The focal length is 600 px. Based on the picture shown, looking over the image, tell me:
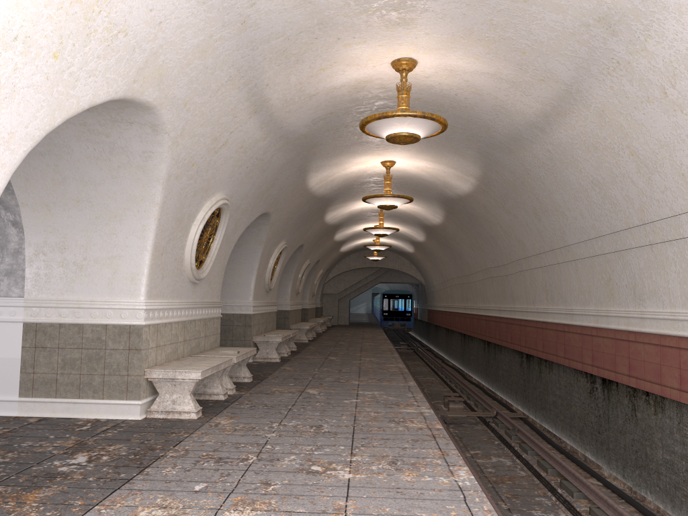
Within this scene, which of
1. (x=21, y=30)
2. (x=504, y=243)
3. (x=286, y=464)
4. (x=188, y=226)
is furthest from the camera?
(x=504, y=243)

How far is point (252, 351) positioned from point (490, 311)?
8269mm

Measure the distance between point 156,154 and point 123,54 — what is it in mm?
1630

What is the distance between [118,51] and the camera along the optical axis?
13.4 ft

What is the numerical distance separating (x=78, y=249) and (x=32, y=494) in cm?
310

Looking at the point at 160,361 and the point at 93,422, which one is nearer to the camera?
the point at 93,422

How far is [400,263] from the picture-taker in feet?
101

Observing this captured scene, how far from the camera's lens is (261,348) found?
40.4ft

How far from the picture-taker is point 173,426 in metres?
5.86

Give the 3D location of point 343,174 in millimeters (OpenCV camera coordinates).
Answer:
(-7, -1700, 12108)

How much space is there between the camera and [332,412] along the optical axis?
266 inches

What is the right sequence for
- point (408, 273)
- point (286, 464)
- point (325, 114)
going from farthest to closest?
point (408, 273) > point (325, 114) > point (286, 464)

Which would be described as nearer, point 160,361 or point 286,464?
point 286,464

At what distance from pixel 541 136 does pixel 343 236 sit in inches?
582

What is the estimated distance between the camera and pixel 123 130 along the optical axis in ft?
17.8

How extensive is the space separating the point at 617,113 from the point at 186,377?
513 centimetres

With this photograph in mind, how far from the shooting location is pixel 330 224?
17.6m

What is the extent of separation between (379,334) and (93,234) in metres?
17.8

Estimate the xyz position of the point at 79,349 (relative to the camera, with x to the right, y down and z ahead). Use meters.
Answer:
(-2.77, 0.95, 6.24)

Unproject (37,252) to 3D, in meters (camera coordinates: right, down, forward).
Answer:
(-3.25, -0.06, 6.31)

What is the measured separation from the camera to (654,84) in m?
5.13

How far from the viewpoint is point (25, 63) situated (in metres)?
3.41
